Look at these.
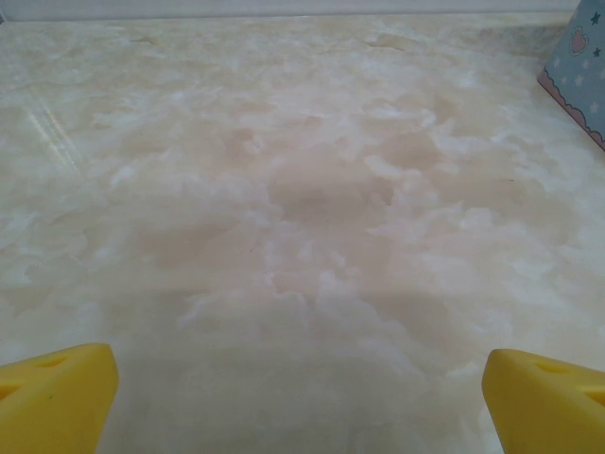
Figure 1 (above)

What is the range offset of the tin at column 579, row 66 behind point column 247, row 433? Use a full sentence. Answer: The distance from the camera to the tin at column 579, row 66 minus the distance to point column 247, row 433 comes out to 10.7 cm.
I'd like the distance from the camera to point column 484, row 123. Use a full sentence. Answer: The estimated depth of point column 484, row 123 from the camera is 25.1 cm.
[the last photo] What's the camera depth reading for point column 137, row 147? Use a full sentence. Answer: As far as I can tell, point column 137, row 147 is 23.9 cm from the camera.
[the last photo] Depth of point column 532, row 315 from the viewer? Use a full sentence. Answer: Seen from the camera, point column 532, row 315 lies at a depth of 16.5 cm.
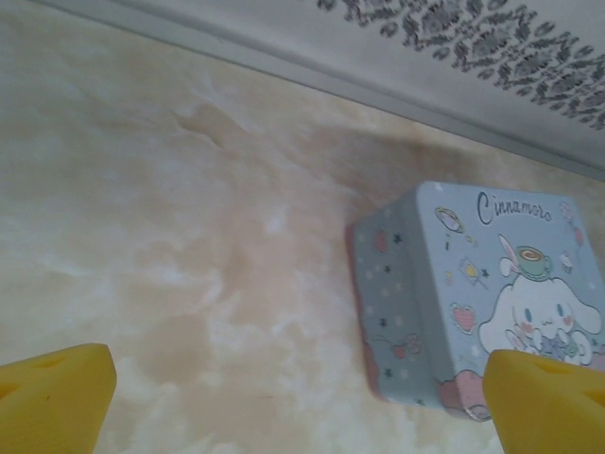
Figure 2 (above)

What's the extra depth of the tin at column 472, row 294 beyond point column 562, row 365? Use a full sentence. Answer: The difference in camera distance, the tin at column 472, row 294 minus point column 562, row 365, is 12.4 cm.
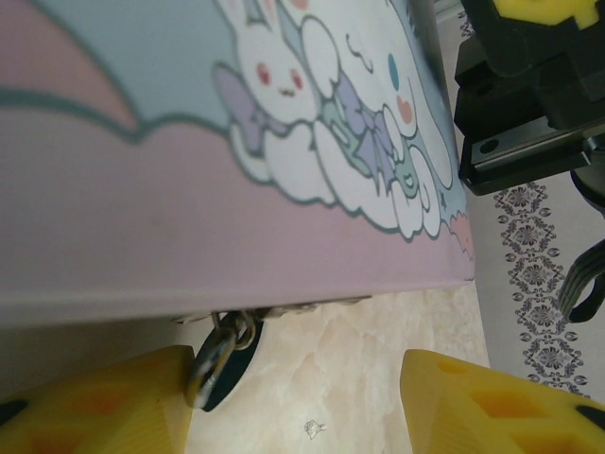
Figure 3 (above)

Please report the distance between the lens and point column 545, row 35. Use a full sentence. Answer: From where the picture was taken, point column 545, row 35 is about 8.3 cm away.
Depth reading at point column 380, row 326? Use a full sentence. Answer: The depth of point column 380, row 326 is 23.1 cm.
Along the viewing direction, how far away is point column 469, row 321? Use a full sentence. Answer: The distance between the camera and point column 469, row 321 comes out to 44.5 cm.
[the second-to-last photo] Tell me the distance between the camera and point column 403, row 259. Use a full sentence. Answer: Relative to the camera, point column 403, row 259 sits at a depth of 21.7 cm.
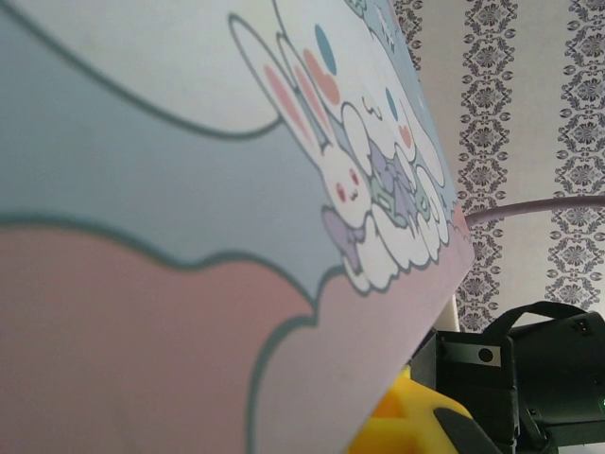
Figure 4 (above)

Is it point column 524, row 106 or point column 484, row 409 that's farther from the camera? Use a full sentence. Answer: Seen from the camera, of point column 524, row 106 and point column 484, row 409 the further one is point column 524, row 106.
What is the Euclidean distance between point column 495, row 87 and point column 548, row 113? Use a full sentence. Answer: The Euclidean distance from point column 495, row 87 to point column 548, row 113 measures 8.5 cm.
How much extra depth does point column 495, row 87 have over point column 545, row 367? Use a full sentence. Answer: Relative to the camera, point column 495, row 87 is deeper than point column 545, row 367 by 35.7 cm.
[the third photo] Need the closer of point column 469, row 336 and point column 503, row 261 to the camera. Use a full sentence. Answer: Out of point column 469, row 336 and point column 503, row 261, closest to the camera is point column 469, row 336.
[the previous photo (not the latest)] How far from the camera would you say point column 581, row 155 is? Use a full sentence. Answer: The image puts point column 581, row 155 at a depth of 10.1 cm.
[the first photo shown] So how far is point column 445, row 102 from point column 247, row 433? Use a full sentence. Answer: Between point column 445, row 102 and point column 247, row 433, the distance is 24.6 cm.
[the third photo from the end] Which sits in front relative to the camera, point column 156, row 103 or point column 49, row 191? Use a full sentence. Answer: Between point column 156, row 103 and point column 49, row 191, the one closer to the camera is point column 49, row 191.
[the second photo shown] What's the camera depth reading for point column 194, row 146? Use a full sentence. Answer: The camera depth at point column 194, row 146 is 23.9 cm.
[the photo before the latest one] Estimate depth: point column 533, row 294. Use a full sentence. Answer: The camera is separated from point column 533, row 294 by 54.4 cm.
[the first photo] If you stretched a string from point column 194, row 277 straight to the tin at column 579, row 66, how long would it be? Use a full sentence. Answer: From point column 194, row 277 to the tin at column 579, row 66 it is 27.8 cm.
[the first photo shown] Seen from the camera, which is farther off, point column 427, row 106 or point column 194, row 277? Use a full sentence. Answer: Looking at point column 427, row 106 and point column 194, row 277, the one further back is point column 427, row 106.
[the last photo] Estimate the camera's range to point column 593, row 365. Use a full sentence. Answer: From the lens, point column 593, row 365 is about 19.4 cm away.
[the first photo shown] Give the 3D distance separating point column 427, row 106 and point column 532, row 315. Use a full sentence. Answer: The distance from point column 427, row 106 to point column 532, row 315 is 16.0 cm.
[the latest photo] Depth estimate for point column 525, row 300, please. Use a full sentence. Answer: Point column 525, row 300 appears at a camera distance of 58.4 cm.
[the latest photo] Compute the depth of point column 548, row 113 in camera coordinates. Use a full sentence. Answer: Point column 548, row 113 is at a depth of 54.1 cm.
